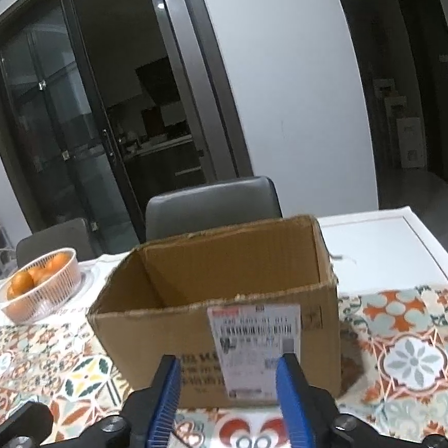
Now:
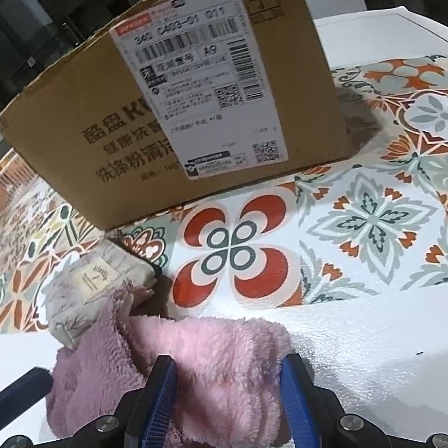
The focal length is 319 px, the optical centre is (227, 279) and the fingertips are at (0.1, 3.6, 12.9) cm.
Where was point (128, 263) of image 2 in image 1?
out of view
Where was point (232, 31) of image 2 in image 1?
[287, 332]
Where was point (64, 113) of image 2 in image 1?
[153, 342]
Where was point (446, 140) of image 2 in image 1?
[407, 386]
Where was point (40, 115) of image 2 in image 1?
[133, 336]
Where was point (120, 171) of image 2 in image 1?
[181, 382]
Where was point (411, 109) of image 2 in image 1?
[390, 354]
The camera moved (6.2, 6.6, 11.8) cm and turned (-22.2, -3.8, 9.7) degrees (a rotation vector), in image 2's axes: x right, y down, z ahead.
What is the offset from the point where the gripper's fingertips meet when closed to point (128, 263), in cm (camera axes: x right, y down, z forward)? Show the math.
In image 1: out of view, so can't triangulate
Estimated depth ≈ 21.4 cm
Right of the camera ≈ -6.8 cm
Down from the camera ≈ -1.1 cm
Offset = (right, down, depth) - fingertips = (-6.8, -1.1, 21.4) - (0.1, 3.6, 12.9) = (-6.9, -4.7, 8.5) cm
Between the fingers? no
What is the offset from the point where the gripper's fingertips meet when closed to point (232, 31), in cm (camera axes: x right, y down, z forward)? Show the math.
In image 1: (287, 332)
Lens distortion: too large to triangulate
Estimated depth ≈ 13.1 cm
Right of the camera ≈ 0.3 cm
Down from the camera ≈ -13.2 cm
Offset = (right, down, depth) - fingertips = (0.3, -13.2, 13.1) - (0.1, 3.6, 12.9) = (0.2, -16.8, 0.2) cm
Between the fingers? no
